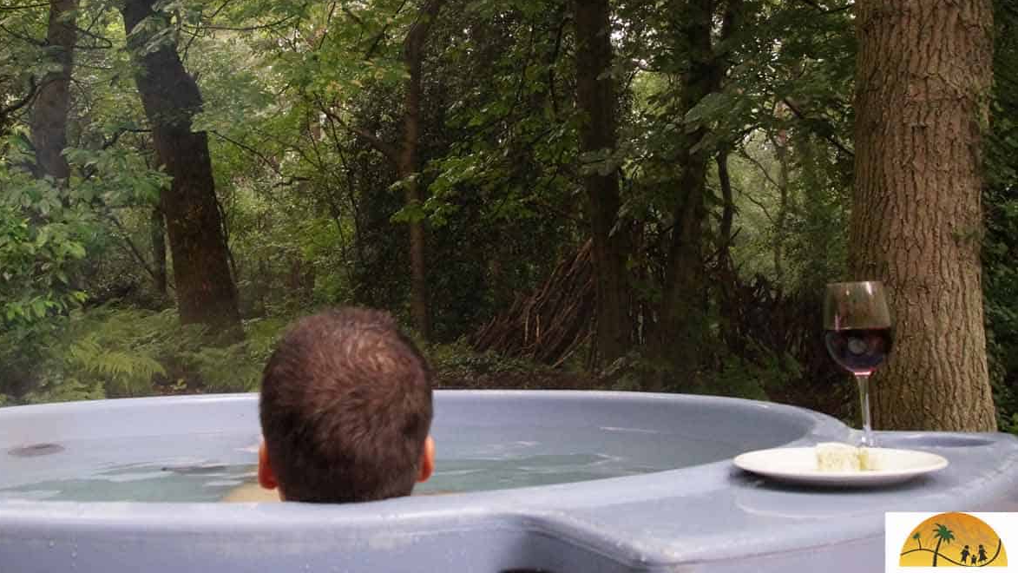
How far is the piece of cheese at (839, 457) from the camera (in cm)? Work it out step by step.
Edge pixels: (815, 457), (870, 457)
True span ≈ 7.6 cm
Span in pixels = 870 - 815 = 55 px
Focal length ≈ 1050 px
Depth = focal length × true span / span in pixels = 1050 × 7.6 / 55 = 145.1 cm
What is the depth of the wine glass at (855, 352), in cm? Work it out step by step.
Edge pixels: (863, 280), (862, 445)
True span ≈ 28.3 cm
Span in pixels = √((863 - 862)² + (445 - 280)²) = 165 px
Depth = focal length × true span / span in pixels = 1050 × 28.3 / 165 = 180.1 cm
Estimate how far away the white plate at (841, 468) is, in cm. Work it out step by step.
Edge pixels: (733, 465), (947, 465)
True span ≈ 28.7 cm
Span in pixels = 947 - 733 = 214 px
Depth = focal length × true span / span in pixels = 1050 × 28.7 / 214 = 140.8 cm
